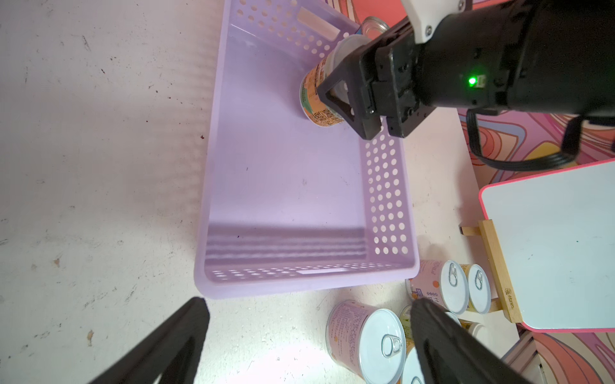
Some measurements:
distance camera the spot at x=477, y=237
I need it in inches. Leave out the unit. 20.6
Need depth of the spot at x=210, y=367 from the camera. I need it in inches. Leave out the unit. 8.1
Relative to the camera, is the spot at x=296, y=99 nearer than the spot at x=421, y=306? no
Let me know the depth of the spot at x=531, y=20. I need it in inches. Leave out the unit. 4.7
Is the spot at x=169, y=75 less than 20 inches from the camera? yes
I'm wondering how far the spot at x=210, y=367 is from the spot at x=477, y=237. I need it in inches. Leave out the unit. 23.5
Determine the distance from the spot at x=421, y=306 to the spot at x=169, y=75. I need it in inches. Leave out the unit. 12.3
